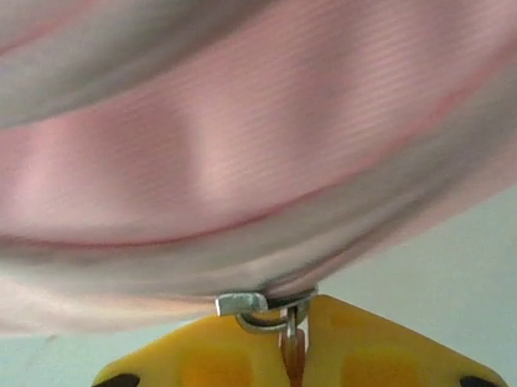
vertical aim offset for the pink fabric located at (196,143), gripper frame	up: 29 mm
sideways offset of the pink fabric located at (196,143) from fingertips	left: 21 mm
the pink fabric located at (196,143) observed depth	99 mm
